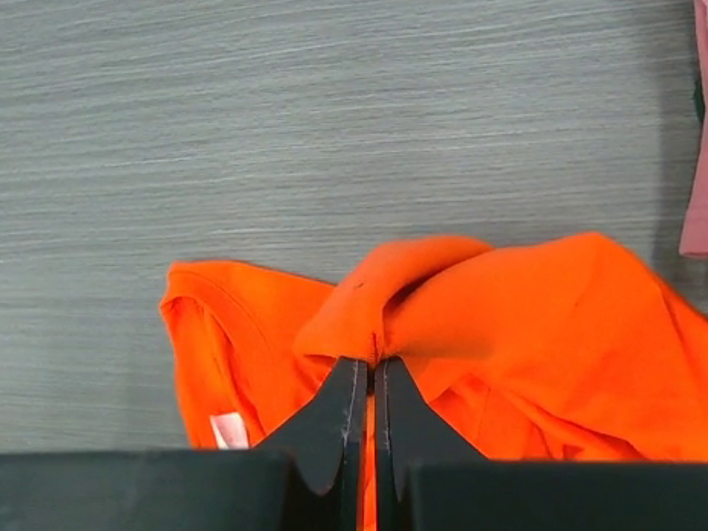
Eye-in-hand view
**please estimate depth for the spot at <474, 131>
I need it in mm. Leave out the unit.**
356

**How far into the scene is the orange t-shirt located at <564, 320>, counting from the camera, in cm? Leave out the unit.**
28.4

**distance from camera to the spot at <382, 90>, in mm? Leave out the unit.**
376

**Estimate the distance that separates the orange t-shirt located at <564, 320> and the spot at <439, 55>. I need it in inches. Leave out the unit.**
7.2

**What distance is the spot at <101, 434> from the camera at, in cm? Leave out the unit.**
41.0

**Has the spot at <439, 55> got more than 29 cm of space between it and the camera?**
Yep.

